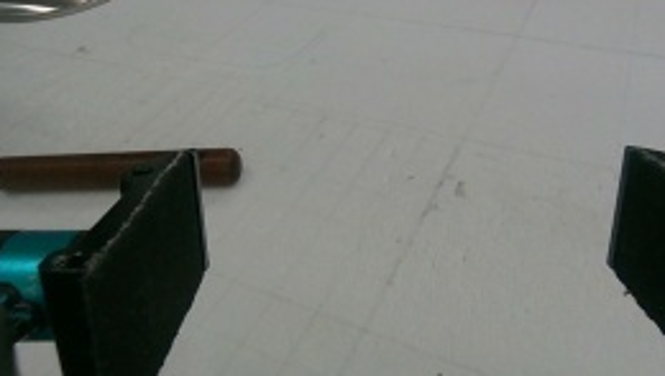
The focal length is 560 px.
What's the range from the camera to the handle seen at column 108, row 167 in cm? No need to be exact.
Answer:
roughly 28 cm
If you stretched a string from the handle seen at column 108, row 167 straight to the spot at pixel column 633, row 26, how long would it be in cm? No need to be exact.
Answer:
roughly 34 cm
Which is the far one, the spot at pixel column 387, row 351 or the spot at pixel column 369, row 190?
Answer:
the spot at pixel column 369, row 190
